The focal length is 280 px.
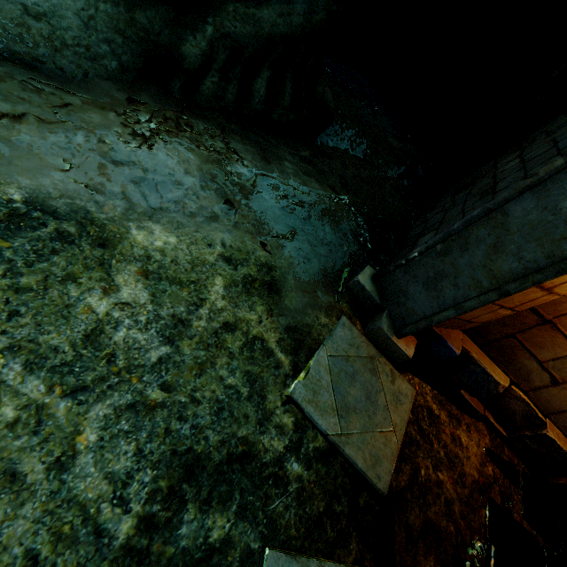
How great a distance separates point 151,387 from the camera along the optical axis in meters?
1.81

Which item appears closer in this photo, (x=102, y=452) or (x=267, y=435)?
(x=102, y=452)

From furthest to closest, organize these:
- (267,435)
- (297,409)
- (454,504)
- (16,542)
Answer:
(454,504) → (297,409) → (267,435) → (16,542)

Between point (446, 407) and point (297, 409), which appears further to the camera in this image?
point (446, 407)

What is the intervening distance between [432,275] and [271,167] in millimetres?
2296

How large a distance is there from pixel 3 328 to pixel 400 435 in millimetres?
3038

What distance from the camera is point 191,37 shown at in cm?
320

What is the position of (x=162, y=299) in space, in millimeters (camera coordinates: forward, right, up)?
(2111, -901, -115)

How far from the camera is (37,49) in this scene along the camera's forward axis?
2492 millimetres

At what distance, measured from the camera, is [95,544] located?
1408 millimetres

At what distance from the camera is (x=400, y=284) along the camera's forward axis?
9.86 ft

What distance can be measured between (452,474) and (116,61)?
17.5ft

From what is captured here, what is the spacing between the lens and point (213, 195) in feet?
9.25

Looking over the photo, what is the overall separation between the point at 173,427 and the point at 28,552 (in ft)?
2.46

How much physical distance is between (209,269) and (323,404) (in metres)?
1.48

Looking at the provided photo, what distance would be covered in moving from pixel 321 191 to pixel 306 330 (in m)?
2.22

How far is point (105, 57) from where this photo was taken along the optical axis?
110 inches

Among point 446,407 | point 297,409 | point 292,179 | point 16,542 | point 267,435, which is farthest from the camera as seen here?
point 292,179

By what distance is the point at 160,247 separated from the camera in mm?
2305

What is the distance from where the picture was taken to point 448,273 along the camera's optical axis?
2.61 m

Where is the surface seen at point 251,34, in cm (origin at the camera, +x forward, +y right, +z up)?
(342, -39, 300)

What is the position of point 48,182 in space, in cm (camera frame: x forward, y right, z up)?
(210, -174, 75)

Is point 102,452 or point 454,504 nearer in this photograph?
point 102,452
